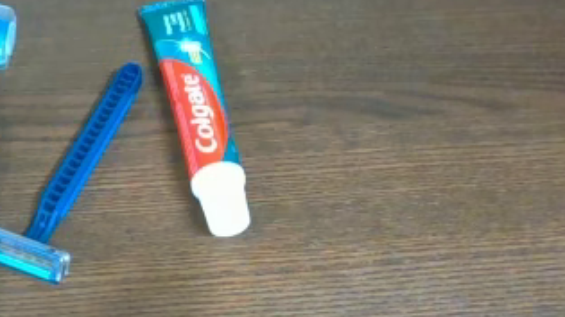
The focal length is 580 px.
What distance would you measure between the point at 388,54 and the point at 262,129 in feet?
0.28

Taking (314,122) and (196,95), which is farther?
(314,122)

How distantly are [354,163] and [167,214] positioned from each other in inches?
3.36

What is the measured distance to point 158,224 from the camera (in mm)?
232

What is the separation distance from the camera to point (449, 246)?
0.24 metres

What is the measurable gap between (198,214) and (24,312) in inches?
3.09

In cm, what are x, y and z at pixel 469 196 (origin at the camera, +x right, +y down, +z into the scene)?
(7.7, 1.6, 26.2)

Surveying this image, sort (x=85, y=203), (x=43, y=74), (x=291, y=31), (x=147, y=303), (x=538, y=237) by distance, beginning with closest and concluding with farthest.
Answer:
(x=147, y=303) → (x=85, y=203) → (x=538, y=237) → (x=43, y=74) → (x=291, y=31)

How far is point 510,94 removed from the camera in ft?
0.99

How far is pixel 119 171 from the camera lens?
246 mm

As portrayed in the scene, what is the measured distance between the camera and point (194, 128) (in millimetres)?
240

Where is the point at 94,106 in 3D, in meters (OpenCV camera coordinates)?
(-0.089, -0.025, 0.266)

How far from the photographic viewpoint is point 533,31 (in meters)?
0.33

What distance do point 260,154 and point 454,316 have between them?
3.96 inches

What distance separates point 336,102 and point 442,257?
3.43 inches

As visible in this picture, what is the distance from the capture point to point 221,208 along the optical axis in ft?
0.73

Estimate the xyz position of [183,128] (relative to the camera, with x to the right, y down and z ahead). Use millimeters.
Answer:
(-42, -13, 243)

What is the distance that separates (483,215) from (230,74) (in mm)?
130

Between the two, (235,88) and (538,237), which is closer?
(538,237)

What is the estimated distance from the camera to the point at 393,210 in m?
0.25

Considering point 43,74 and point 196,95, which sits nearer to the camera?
point 196,95

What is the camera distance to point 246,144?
26.4 centimetres

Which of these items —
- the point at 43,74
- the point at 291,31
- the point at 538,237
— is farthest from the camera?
the point at 291,31
